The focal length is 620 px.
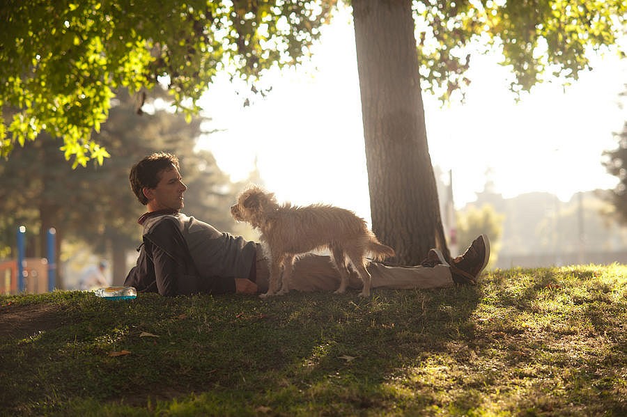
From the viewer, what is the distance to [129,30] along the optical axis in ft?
24.1

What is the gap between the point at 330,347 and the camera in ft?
17.4

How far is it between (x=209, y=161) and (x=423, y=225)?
29.8 m

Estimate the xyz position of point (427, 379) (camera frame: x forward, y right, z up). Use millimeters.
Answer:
(4680, 855, -1281)

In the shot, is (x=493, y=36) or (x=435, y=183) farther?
(x=493, y=36)

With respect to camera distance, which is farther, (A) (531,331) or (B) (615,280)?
(B) (615,280)

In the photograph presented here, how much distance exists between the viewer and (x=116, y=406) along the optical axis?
13.9 feet

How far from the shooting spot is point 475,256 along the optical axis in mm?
7121

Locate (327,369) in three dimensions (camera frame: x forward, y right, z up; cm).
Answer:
(489, 11, -126)

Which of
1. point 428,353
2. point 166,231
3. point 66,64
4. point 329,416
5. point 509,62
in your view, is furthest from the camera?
point 509,62

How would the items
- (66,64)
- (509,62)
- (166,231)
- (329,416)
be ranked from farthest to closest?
(509,62), (66,64), (166,231), (329,416)

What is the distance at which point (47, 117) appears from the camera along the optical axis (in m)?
8.06

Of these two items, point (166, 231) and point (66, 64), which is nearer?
point (166, 231)

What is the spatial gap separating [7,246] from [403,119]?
2862 centimetres

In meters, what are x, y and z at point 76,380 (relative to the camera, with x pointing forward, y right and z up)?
(4.71, -1.79, -1.30)

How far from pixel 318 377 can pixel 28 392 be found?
6.98 feet

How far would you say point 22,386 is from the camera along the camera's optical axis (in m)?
4.62

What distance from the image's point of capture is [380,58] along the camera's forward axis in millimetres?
8219

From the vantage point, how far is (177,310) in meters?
6.12

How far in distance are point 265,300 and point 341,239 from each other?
105 cm

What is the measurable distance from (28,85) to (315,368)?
5.52 meters

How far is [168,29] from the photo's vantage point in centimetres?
783

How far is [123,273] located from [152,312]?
31.5 metres
